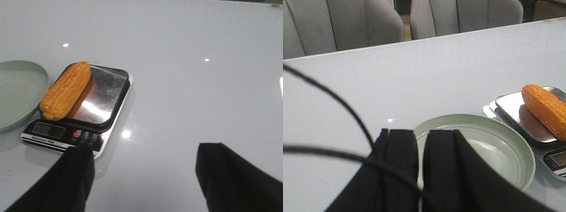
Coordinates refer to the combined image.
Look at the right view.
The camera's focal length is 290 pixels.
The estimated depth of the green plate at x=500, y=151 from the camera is 19 inches.
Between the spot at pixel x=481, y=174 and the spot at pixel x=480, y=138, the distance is 17 inches.
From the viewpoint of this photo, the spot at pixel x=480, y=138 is 20 inches away.
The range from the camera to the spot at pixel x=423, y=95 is 26 inches.
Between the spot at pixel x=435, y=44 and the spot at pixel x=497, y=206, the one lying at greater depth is the spot at pixel x=435, y=44.
